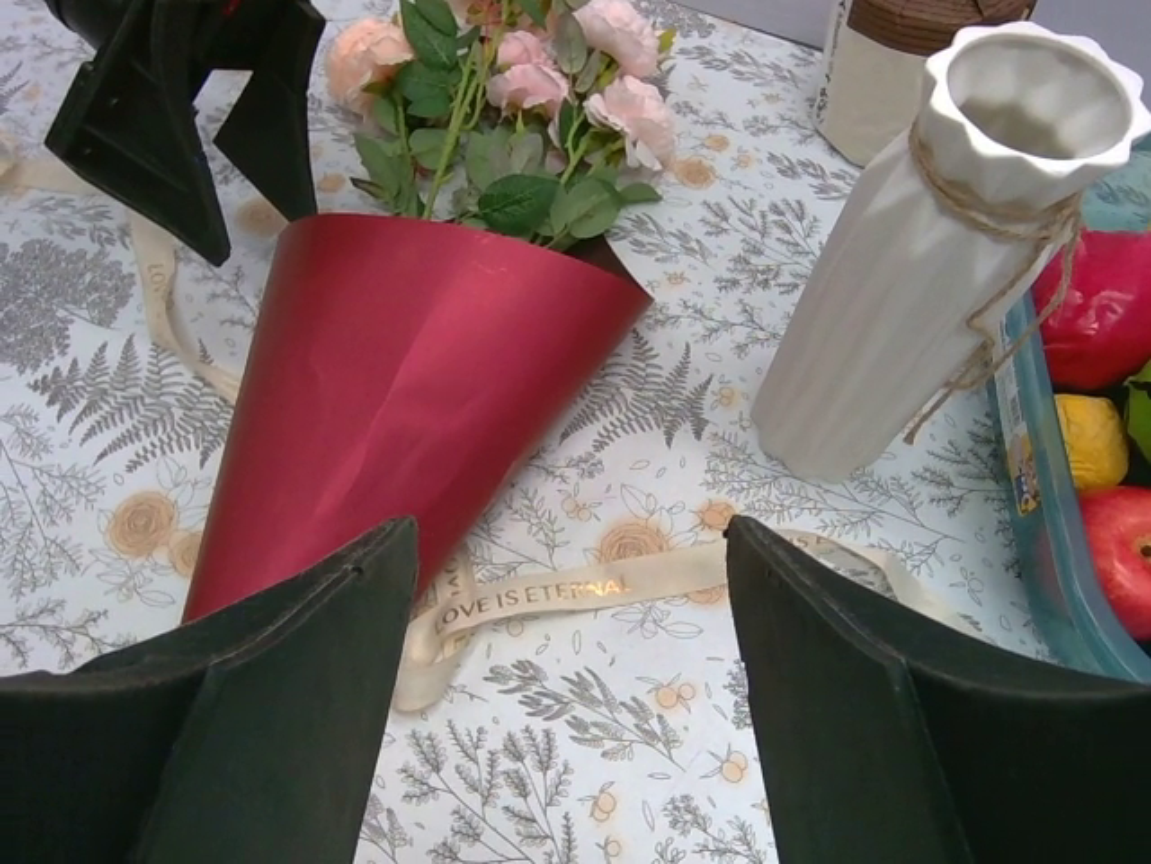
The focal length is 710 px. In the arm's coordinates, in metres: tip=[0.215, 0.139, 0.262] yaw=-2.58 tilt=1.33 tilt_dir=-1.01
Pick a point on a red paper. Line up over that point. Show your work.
Red paper: at (421, 350)
Spot straight below the gripper: (579, 686)
Offset right in the picture ≈ -0.076 m
Offset up in the picture ≈ 0.144 m
Picture right, in the arm's axes = (cos(yaw), sin(yaw)) = (cos(-2.58), sin(-2.58)) = (-0.846, -0.533)
Picture up, in the arm's axes = (-sin(yaw), cos(yaw)) = (0.533, -0.846)
Move = offset right · picture right + offset up · picture up = -0.076 · (-0.846, -0.533) + 0.144 · (0.533, -0.846) = (0.141, -0.081) m
Target = tip + move = (0.215, 0.139) + (0.141, -0.081) = (0.356, 0.058) m
Length of the move = √(0.141² + (-0.081)²) = 0.163 m
Already lined up (within 0.02 m)? 0.163 ≥ 0.02, so no
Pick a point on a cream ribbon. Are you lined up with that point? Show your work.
Cream ribbon: at (461, 603)
Spot straight below the gripper: (579, 686)
Offset right in the picture ≈ -0.066 m
Offset up in the picture ≈ 0.044 m
Picture right, in the arm's axes = (cos(yaw), sin(yaw)) = (cos(-2.58), sin(-2.58)) = (-0.846, -0.533)
Picture up, in the arm's axes = (-sin(yaw), cos(yaw)) = (0.533, -0.846)
Move = offset right · picture right + offset up · picture up = -0.066 · (-0.846, -0.533) + 0.044 · (0.533, -0.846) = (0.079, -0.002) m
Target = tip + move = (0.215, 0.139) + (0.079, -0.002) = (0.294, 0.137) m
Length of the move = √(0.079² + (-0.002)²) = 0.079 m
Lined up (within 0.02 m)? 0.079 ≥ 0.02, so no
